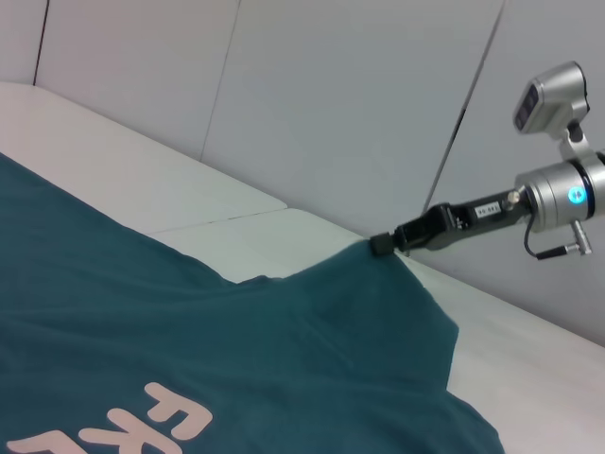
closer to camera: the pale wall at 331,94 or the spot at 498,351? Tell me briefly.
The spot at 498,351, I think.
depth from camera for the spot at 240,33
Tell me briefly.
Maybe 892 mm.
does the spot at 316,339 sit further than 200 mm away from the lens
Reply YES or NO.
YES.
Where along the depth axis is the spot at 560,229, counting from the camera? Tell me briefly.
Roughly 725 mm.
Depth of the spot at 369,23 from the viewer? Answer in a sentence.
It's roughly 800 mm from the lens.
